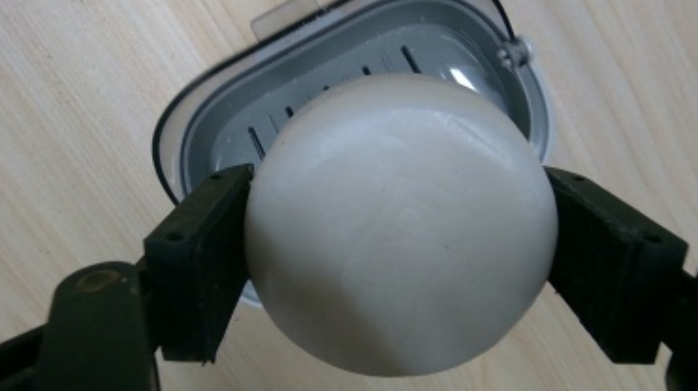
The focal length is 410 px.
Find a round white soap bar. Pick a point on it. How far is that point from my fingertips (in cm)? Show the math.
Where the fingertips would meet: pixel (388, 196), depth ≈ 11.2 cm
Round white soap bar: pixel (403, 213), depth ≈ 7.7 cm
Ahead = object depth − fingertip depth = 7.7 − 11.2 = -3.5 cm
Right of the fingertips ≈ 0.0 cm
Down from the fingertips ≈ 0.1 cm
Straight-line distance = √(ahead² + right² + down²) = √((-3.5)² + 0.0² + 0.1²) = 3.5 cm
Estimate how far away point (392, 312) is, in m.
0.081
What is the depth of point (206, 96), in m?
0.174
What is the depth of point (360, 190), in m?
0.076
